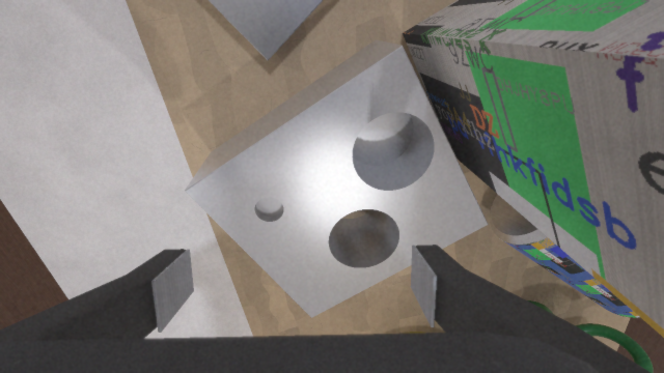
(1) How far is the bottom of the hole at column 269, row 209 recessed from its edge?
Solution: ~0.005 m
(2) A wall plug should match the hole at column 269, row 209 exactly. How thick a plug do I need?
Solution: ~0.014 m
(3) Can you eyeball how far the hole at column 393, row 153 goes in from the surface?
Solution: ~0.032 m
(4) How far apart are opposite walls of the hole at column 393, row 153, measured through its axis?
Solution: ~0.040 m
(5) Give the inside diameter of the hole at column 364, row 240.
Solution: ~0.039 m
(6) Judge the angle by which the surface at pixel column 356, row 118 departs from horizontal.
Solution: ~0 deg
